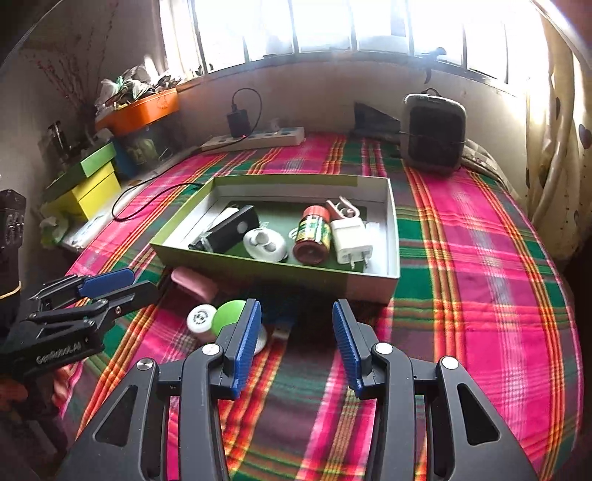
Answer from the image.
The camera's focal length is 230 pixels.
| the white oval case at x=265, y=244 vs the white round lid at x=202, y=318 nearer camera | The white round lid. |
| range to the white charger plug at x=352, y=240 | 19.8cm. |
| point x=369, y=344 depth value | 8.1cm. |
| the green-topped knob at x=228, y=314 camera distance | 14.9cm. |
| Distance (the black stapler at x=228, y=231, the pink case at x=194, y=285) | 7.0cm. |
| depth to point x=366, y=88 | 41.5cm. |
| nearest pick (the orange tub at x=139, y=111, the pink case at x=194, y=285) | The pink case. |
